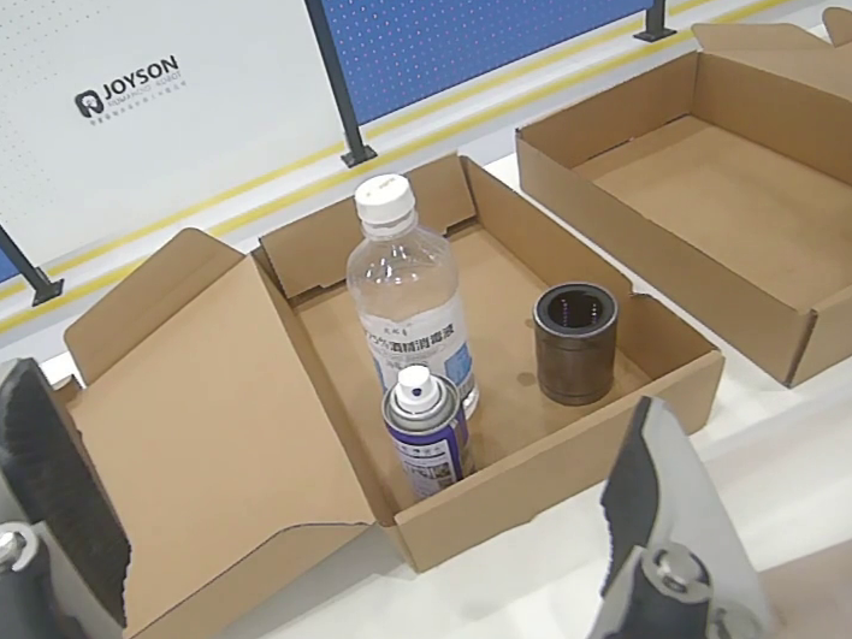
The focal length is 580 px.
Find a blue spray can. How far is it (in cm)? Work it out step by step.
Location: (425, 429)
Endpoints: (392, 441), (466, 412)
Span in the image = √((466 − 392)² + (441 − 412)²) = 79 px
True span ≈ 4.3 cm
Distance from the camera = focal length × true span / span in the image = 580 × 4.3 / 79 = 31.6 cm
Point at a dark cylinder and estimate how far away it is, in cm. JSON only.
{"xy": [579, 342], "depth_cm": 35.1}
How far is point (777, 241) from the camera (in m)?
0.443
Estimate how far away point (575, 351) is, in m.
0.357
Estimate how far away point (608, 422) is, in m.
0.312
